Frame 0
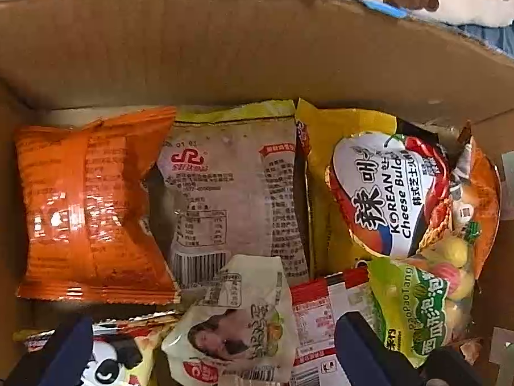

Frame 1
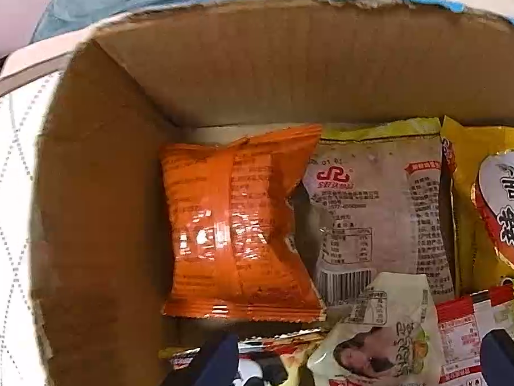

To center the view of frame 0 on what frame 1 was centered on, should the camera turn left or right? left
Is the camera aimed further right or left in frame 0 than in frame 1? right
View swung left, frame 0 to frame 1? yes
